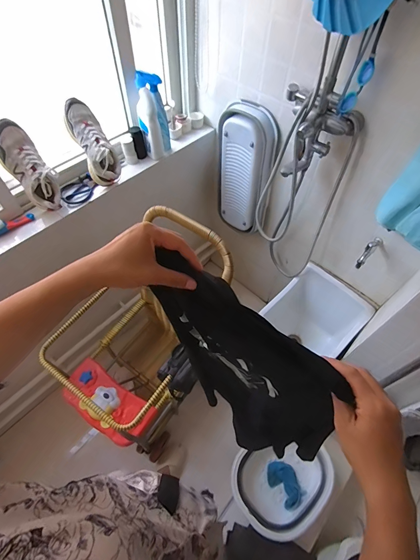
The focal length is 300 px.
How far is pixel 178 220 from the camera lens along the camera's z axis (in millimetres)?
840

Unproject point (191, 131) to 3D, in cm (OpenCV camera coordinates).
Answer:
(-7.1, -57.4, 117.6)

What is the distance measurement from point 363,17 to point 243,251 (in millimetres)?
1059

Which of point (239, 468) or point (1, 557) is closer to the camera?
point (1, 557)

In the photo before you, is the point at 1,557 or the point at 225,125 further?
the point at 225,125

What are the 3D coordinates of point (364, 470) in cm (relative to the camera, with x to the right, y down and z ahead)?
(15.2, 18.8, 30.0)

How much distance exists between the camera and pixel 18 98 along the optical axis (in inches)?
37.43

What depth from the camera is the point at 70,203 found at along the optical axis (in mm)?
937

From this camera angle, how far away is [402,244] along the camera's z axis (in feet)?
3.23

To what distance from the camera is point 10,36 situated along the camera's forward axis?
0.80 meters

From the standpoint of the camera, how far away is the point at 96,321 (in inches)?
52.70

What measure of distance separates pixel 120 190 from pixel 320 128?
2.076 feet

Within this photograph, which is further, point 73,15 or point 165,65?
point 165,65

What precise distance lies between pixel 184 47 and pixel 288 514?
1.67m

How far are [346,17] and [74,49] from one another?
792mm

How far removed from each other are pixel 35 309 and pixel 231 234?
1324 mm

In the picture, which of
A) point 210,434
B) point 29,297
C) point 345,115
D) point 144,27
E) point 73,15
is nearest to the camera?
point 29,297

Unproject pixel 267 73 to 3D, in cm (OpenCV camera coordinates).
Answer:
(17.7, -63.1, 92.9)

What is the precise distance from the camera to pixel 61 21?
87.1 cm

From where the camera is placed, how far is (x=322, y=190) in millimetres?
1040

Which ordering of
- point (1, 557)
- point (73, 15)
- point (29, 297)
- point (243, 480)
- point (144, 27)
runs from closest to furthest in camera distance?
point (1, 557) < point (29, 297) < point (73, 15) < point (144, 27) < point (243, 480)

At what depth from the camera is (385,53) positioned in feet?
2.24

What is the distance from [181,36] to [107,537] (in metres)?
1.26
